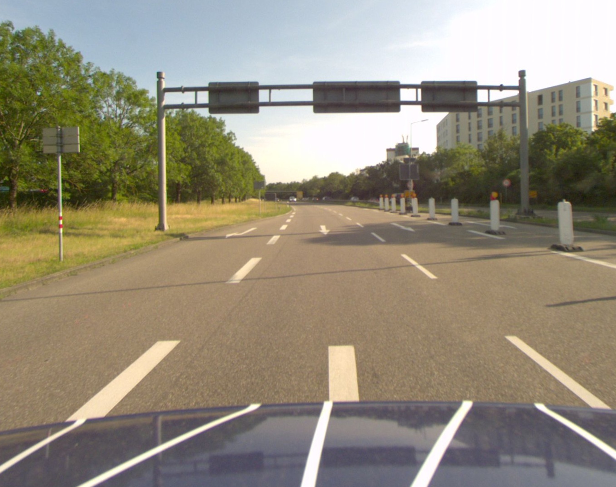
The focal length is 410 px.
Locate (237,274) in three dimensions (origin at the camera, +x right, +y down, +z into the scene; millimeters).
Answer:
(-1516, 631, 9289)

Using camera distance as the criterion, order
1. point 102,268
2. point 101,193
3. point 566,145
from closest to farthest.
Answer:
point 102,268 < point 101,193 < point 566,145

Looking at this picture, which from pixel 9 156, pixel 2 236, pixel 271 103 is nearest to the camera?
pixel 2 236

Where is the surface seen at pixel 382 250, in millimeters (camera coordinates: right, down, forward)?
(2172, 184, 11865)

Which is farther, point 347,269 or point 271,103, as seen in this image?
point 271,103

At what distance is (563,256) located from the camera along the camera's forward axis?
381 inches

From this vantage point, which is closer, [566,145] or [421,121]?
[421,121]

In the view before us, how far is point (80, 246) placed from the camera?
1465cm

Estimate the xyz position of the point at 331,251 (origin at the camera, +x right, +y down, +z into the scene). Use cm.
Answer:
(73, 19, 1222)

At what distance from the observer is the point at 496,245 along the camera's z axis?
12230mm

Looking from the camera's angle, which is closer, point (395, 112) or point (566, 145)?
point (395, 112)

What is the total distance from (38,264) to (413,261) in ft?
30.4

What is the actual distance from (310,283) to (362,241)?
6.67 m

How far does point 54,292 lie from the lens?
835 centimetres

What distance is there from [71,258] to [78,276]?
8.39 ft

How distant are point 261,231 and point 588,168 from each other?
31.9 m

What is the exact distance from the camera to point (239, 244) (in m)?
14.9

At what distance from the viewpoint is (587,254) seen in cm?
1001

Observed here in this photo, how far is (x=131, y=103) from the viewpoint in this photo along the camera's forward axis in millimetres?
30794

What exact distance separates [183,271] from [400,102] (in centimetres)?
1380

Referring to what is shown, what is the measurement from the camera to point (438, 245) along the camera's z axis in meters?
12.7

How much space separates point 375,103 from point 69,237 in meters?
14.2

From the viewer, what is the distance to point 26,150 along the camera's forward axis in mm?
18626
